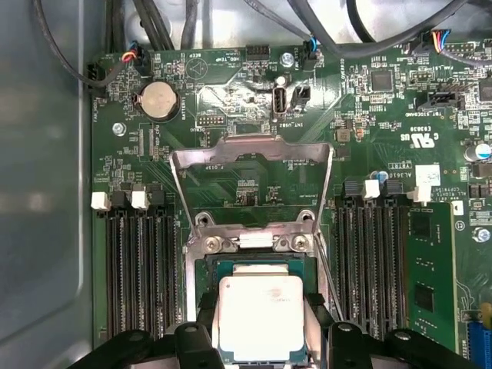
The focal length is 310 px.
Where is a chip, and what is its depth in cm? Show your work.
Pixel: (381, 80)
Endpoints: (371, 81), (392, 81)
Size in pixels = 392 - 371 = 21 px
Real size ≈ 1.1 cm
Depth = focal length × real size / size in pixels = 310 × 1.1 / 21 = 16.2 cm
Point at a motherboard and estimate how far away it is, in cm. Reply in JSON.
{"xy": [403, 117], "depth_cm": 16.6}
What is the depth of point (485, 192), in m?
0.161
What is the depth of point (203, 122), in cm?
16.9
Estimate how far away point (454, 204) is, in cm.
16.3
